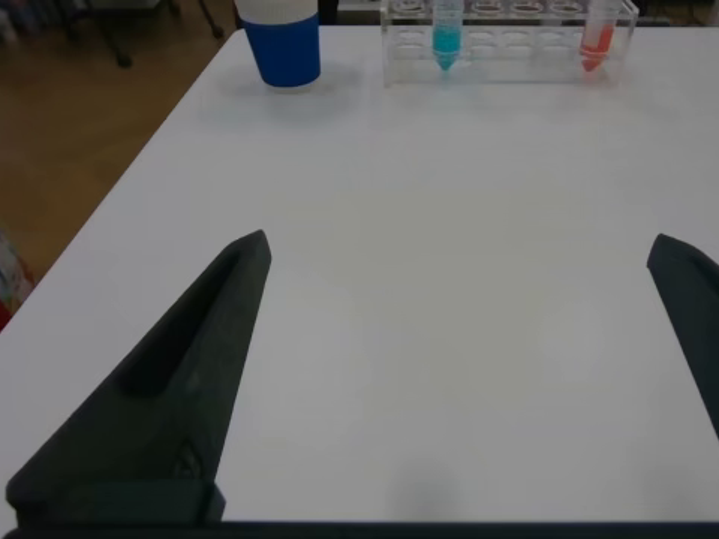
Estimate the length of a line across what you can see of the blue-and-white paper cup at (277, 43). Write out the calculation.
Physical size ≈ 6.1 cm
Opposite edges: (251, 44), (318, 42)
Size in the image = √((318 - 251)² + (44 - 42)²) = 67 px
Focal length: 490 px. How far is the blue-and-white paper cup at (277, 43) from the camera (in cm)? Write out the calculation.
Depth = focal length · physical size / size in the image = 490 · 6.1 / 67 = 44.6 cm
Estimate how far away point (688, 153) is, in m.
0.41
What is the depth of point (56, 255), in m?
1.35
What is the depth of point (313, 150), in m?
0.41
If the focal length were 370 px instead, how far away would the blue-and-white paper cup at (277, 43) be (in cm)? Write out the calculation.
Depth = focal length · physical size / size in the image = 370 · 6.1 / 67 = 33.7 cm
